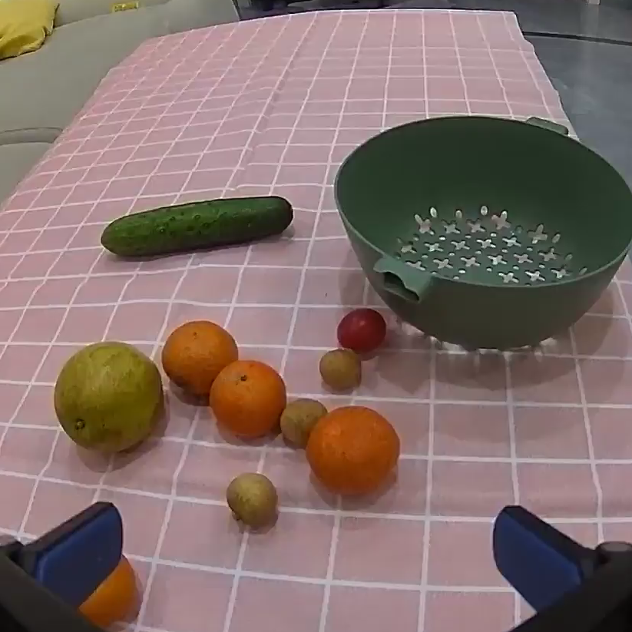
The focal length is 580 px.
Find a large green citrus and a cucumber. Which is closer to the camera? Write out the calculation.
Large green citrus: pixel (109, 395), depth ≈ 30.0 cm
Cucumber: pixel (197, 226), depth ≈ 43.5 cm
Compare the depths: 30.0 < 43.5
Closer: large green citrus
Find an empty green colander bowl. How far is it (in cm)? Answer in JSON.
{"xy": [488, 225], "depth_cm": 43.2}
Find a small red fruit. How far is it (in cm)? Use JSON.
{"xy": [362, 330], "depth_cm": 35.1}
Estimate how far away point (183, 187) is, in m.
0.529
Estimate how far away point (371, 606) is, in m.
0.264
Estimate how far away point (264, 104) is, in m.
0.634
